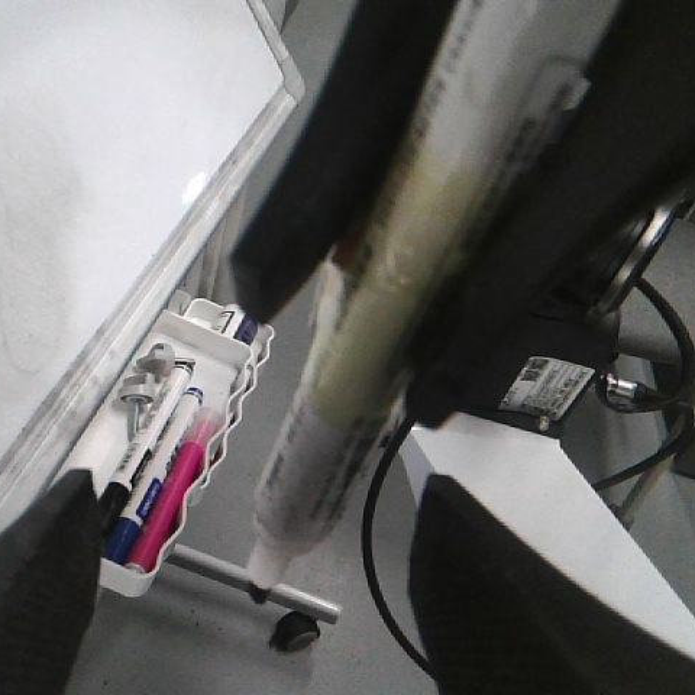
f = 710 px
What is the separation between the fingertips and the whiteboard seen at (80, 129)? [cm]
roughly 26.5 cm
